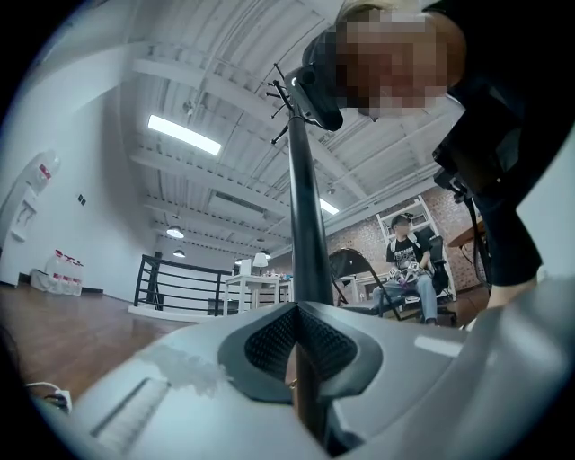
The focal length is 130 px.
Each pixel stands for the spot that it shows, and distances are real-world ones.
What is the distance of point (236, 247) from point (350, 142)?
6313 millimetres

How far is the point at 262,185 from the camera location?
3.205 m

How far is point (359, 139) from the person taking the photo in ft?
6.775

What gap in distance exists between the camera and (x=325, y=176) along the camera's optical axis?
293.4cm

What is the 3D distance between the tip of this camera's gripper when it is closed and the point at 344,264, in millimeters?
841

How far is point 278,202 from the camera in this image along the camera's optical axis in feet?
12.360

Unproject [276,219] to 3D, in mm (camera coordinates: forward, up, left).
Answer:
(4472, 443, 481)

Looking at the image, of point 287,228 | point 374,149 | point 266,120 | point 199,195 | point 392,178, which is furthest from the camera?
point 287,228

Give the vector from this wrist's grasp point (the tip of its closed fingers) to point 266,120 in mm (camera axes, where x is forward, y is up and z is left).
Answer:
(1464, 1640, 351)

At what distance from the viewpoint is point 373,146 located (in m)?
2.148

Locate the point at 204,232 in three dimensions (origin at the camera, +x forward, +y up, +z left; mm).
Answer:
(5625, 31, 3978)

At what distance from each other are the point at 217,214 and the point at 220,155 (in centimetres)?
240.1

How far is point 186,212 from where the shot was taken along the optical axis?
3851mm

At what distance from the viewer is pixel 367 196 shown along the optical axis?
10.529 ft

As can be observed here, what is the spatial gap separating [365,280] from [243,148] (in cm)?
391.3

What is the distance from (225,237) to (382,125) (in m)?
6.842

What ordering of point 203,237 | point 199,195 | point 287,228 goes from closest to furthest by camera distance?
point 199,195 → point 287,228 → point 203,237

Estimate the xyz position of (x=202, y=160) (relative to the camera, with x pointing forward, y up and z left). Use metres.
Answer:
(2.404, 1.564, 1.893)

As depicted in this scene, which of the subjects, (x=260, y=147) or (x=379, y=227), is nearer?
(x=260, y=147)

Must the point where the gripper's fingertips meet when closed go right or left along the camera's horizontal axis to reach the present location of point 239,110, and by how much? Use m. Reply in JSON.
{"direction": "left", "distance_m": 0.821}

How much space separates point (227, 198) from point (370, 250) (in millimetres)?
3854

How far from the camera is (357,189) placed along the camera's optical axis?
2834mm

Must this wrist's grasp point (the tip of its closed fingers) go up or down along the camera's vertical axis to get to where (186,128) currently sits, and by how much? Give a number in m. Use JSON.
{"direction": "up", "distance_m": 1.505}

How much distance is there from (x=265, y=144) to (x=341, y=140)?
1416 millimetres

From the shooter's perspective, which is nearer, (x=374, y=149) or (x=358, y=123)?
(x=358, y=123)

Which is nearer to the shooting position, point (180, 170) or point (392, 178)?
point (180, 170)

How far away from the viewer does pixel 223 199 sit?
3143 mm
